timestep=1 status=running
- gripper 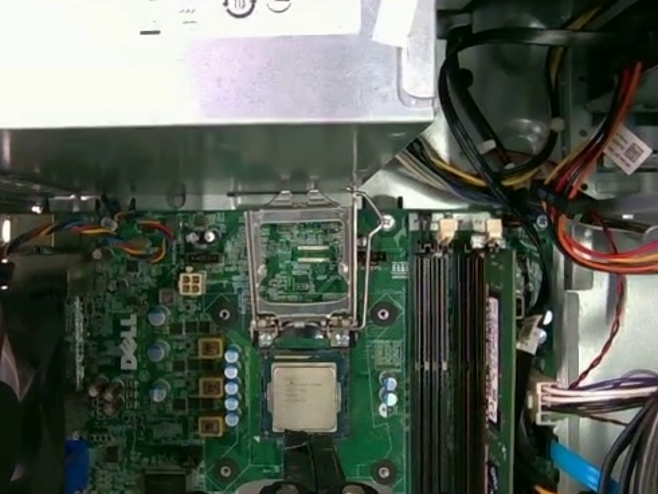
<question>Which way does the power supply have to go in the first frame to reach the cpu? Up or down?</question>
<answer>down</answer>
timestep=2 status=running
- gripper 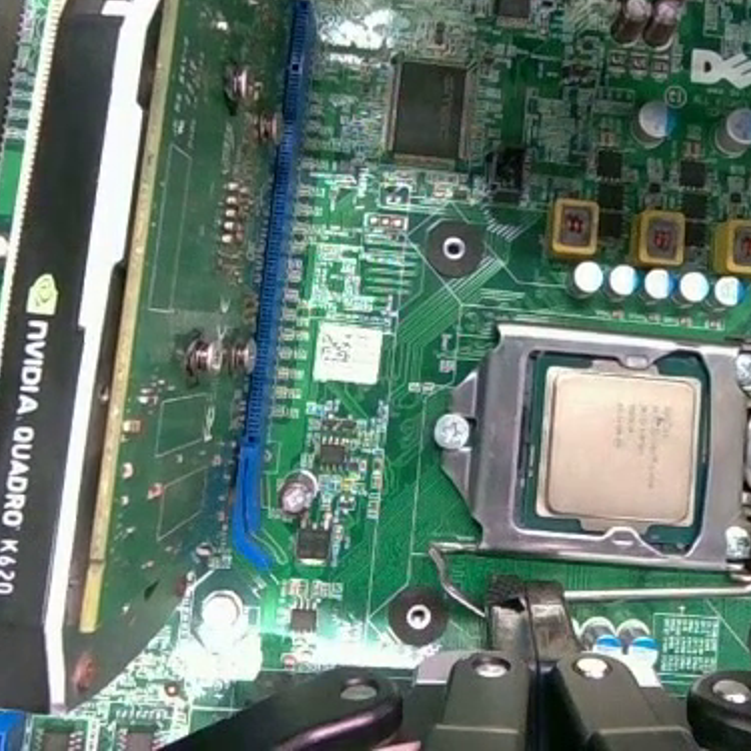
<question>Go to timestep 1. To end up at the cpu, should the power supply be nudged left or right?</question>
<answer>right</answer>
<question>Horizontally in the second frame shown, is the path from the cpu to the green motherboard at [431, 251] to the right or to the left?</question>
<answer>left</answer>
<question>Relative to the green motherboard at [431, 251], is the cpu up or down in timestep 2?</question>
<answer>down</answer>
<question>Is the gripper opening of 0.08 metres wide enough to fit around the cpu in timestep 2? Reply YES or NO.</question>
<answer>YES.</answer>
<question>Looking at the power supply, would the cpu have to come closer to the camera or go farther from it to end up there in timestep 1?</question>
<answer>closer</answer>
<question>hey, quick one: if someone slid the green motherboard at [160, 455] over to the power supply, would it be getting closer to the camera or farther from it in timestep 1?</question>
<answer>closer</answer>
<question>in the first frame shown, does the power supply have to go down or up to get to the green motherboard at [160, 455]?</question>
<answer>down</answer>
